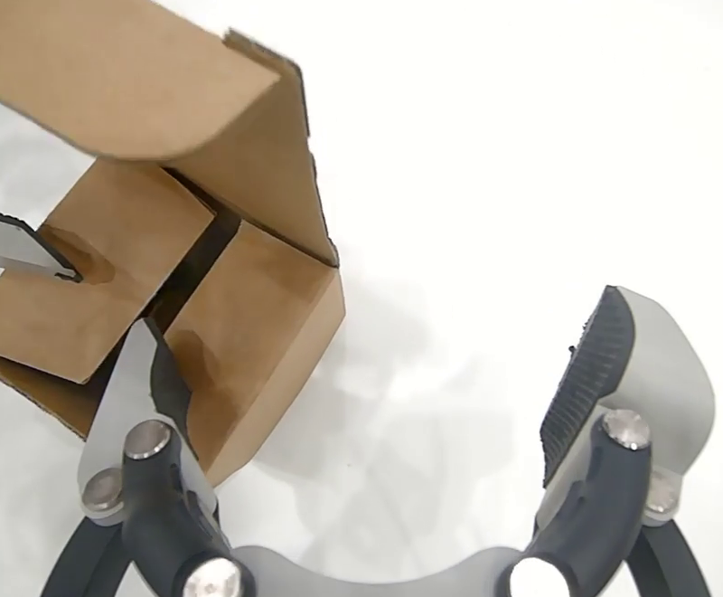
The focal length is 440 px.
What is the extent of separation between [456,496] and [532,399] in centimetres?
5.8

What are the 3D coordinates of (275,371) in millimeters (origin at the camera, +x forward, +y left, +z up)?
(142, 27, -24)

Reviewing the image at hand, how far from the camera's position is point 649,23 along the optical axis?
25.1 centimetres

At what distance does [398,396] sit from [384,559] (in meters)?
0.070

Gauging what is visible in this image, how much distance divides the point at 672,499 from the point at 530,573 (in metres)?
0.041

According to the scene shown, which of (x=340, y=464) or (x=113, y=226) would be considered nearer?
(x=113, y=226)

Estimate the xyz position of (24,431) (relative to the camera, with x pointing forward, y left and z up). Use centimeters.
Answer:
(20.5, 15.0, -6.0)

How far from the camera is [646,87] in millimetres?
243

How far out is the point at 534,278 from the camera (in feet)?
0.730

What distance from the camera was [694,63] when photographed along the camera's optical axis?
0.247 metres

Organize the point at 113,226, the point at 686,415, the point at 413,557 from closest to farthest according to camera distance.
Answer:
1. the point at 686,415
2. the point at 113,226
3. the point at 413,557

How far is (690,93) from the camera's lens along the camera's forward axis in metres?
0.243

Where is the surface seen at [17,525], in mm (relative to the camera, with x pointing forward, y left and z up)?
(199, 149, -99)

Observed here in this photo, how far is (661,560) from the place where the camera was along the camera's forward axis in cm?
7.3

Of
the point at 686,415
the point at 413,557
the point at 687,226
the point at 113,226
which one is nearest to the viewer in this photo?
the point at 686,415

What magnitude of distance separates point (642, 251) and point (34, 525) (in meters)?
0.321

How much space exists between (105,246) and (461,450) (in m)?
0.169

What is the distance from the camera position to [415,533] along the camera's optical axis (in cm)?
20.3

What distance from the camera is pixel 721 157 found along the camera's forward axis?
0.778ft

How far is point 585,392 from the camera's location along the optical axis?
0.286ft

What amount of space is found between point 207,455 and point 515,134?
0.704ft

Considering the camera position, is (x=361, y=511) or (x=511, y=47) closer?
(x=361, y=511)

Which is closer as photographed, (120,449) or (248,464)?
(120,449)
